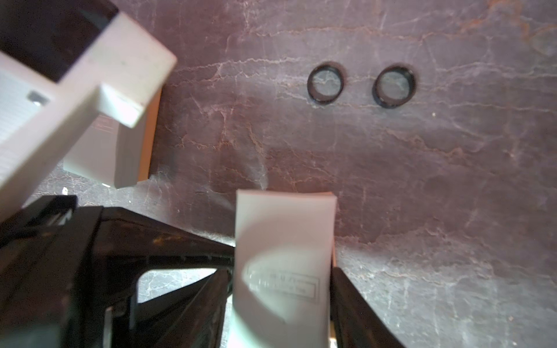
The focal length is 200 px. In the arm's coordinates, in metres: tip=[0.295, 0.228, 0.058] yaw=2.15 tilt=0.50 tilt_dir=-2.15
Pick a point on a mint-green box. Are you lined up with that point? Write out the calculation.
Mint-green box: pixel (283, 271)
Spot straight below the gripper: (275, 281)
Gap right in the picture ~ 0.004 m
Gap up in the picture ~ 0.007 m
Picture right, in the arm's axes = (cos(yaw), sin(yaw)) = (cos(2.15), sin(2.15)) = (-0.547, 0.837)
Picture up, in the arm's axes = (-sin(yaw), cos(yaw)) = (-0.837, -0.547)
Move = gap right * picture right + gap up * picture up = 0.004 * (-0.547, 0.837) + 0.007 * (-0.837, -0.547) = (-0.008, 0.000) m
Target = tip + move = (0.295, 0.228) + (-0.008, 0.000) = (0.287, 0.228) m
Distance to move = sqrt((-0.008)**2 + 0.000**2) = 0.008 m
Lined up (within 0.02 m)? 0.008 < 0.02, so yes
